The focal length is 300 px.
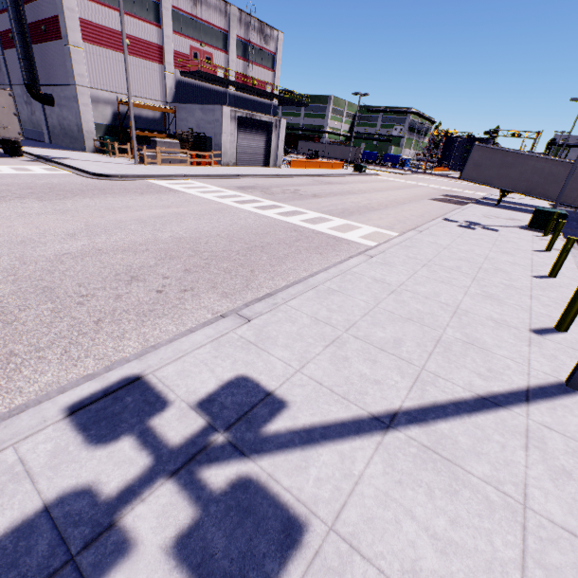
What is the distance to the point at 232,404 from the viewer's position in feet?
11.0

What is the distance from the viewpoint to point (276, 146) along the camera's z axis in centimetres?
3291

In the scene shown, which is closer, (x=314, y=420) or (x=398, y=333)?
(x=314, y=420)

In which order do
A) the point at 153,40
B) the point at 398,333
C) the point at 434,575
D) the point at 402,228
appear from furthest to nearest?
the point at 153,40 > the point at 402,228 > the point at 398,333 > the point at 434,575

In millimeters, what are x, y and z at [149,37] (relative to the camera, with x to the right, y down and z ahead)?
(-12423, -22330, 26885)

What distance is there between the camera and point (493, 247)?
11.4 meters

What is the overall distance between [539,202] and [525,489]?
39334 mm

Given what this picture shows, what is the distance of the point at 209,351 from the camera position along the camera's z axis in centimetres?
413

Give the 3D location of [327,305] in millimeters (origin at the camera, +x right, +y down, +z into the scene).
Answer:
(718, 311, 5711)

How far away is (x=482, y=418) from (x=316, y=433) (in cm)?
206

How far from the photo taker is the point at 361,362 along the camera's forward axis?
14.1ft

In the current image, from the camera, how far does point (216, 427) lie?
3.06 meters

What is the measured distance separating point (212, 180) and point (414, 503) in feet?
71.4

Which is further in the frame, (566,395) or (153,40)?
(153,40)

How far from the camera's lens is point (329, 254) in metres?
9.32

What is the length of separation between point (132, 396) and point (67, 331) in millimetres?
2162

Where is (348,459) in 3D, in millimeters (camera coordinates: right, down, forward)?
(568, 1636, 2917)

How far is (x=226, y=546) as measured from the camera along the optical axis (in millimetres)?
2183

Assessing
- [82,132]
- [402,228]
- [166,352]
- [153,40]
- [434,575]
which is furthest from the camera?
[153,40]

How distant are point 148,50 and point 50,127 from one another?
12.1 metres

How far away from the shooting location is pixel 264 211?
1382 cm

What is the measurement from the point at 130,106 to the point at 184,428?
79.2 feet

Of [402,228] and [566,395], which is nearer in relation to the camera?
[566,395]
